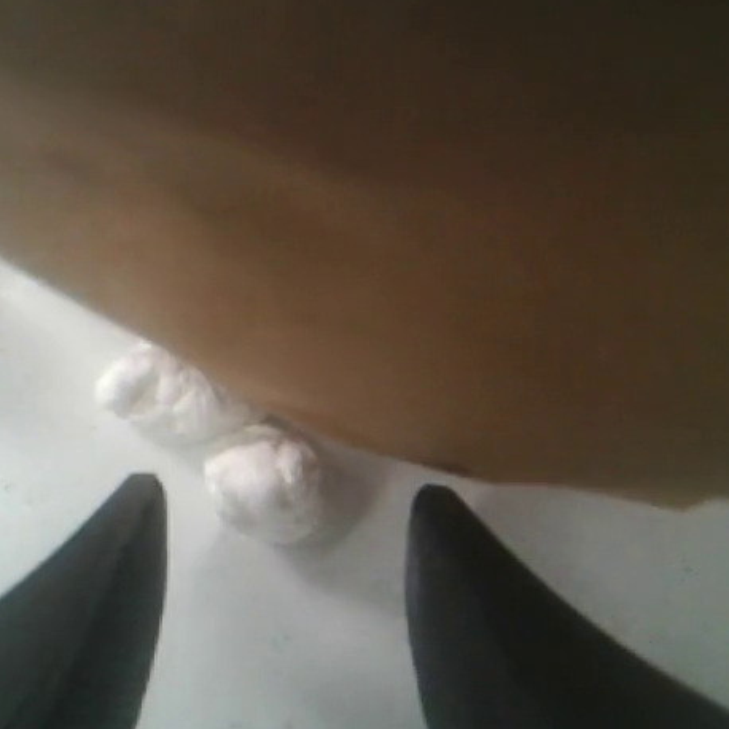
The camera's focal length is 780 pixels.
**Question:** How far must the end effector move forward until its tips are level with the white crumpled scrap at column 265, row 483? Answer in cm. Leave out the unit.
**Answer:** 1.2

